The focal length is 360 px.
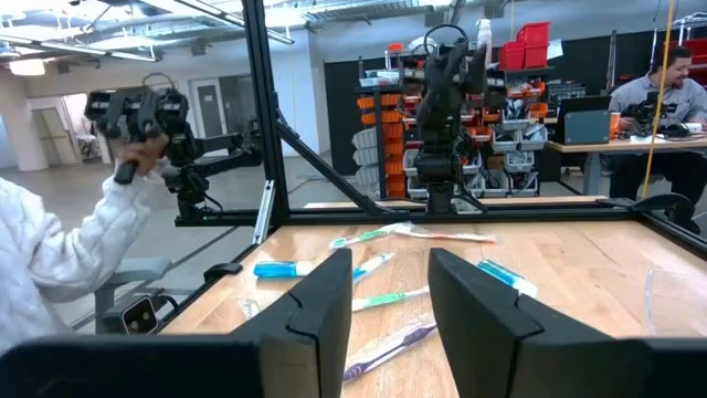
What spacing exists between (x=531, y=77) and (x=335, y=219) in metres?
1.859

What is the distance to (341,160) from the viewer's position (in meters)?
4.285

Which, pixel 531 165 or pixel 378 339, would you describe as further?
pixel 531 165

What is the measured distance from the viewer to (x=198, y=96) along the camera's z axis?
4.824 m

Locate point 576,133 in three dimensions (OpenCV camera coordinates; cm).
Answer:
(126.4, -38.9, 203.0)

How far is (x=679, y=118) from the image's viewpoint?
7.070ft

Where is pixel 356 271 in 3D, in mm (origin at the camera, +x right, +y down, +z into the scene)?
(2, 111, 568)

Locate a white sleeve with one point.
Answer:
[55,265]

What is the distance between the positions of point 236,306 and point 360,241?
0.273m

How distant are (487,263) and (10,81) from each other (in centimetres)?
609.1

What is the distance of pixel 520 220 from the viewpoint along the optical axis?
715mm

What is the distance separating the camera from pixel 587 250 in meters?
0.571

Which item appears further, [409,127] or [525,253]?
[409,127]

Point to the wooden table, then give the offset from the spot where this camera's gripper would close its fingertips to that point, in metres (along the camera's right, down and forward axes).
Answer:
[574, 278], offset (0.294, 0.088, 0.382)

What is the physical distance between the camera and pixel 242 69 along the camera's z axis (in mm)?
4761

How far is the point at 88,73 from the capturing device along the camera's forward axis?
4656 mm

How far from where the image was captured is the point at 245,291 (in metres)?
0.532

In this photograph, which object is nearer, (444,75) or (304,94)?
(444,75)

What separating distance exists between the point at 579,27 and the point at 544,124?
2.446 m

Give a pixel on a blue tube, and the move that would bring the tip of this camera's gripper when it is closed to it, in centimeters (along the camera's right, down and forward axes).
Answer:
(285, 269), offset (-12.0, 8.8, 45.4)
